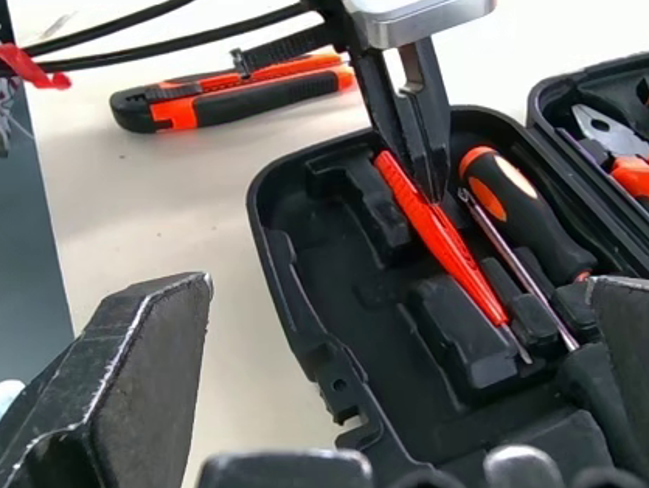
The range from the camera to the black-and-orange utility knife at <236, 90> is 34 cm.
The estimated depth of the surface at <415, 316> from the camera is 25 cm.
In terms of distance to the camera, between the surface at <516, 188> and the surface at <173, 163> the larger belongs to the surface at <173, 163>.
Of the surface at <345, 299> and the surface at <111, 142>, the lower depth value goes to the surface at <345, 299>.
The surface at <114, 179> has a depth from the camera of 32 cm.
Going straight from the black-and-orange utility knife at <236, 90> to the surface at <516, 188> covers 16 cm.
